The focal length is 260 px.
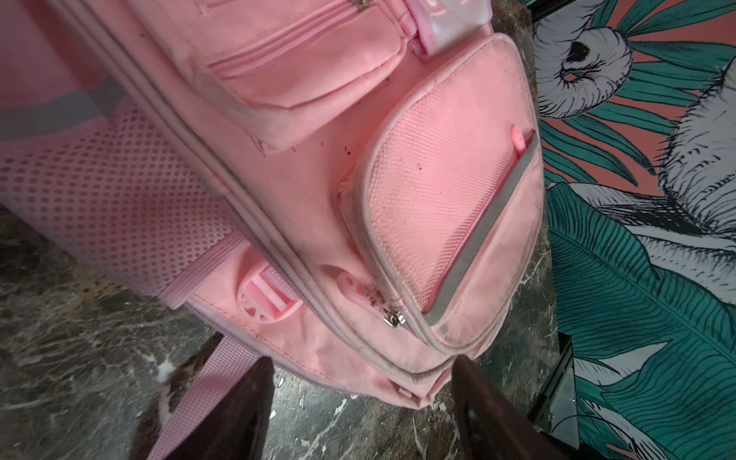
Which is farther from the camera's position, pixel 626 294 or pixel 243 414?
pixel 626 294

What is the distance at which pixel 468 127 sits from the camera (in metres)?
0.175

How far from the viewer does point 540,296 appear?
1.728 ft

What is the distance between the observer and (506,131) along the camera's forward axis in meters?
0.216

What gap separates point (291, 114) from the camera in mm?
106

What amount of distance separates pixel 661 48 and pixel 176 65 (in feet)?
2.473

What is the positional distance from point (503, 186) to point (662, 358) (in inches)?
26.39

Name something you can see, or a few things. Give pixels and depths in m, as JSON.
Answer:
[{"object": "strap", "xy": [194, 394], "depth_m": 0.142}]

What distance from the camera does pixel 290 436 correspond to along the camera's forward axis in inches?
7.53

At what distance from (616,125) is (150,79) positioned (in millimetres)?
749

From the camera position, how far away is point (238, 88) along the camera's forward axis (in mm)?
101

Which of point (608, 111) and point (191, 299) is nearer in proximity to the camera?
point (191, 299)

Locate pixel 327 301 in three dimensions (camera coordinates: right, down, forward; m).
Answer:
(-0.016, 0.037, 0.130)

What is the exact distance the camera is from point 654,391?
0.548 m

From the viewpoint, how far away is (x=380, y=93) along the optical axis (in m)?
0.149

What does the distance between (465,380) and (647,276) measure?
2.324 ft

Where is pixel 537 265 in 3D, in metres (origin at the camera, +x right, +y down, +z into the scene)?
(0.356, 0.082, 0.520)

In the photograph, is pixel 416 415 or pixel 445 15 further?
pixel 416 415
